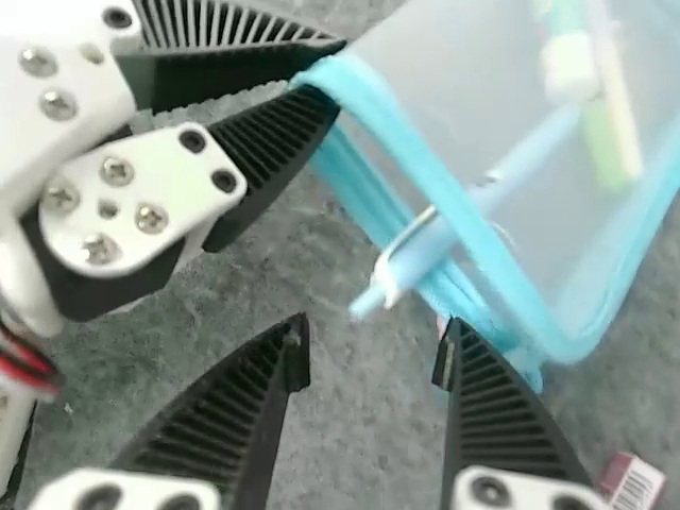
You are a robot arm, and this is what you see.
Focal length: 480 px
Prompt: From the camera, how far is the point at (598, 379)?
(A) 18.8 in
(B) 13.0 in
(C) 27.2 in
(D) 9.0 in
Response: D

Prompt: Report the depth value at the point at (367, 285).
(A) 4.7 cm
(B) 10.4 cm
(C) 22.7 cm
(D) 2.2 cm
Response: C

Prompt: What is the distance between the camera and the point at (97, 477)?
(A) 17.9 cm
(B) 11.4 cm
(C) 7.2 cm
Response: C

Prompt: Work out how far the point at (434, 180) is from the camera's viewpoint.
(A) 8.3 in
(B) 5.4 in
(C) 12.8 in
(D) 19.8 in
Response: B

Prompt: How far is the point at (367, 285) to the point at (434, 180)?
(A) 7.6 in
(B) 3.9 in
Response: B

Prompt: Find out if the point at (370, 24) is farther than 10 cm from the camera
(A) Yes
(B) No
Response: A

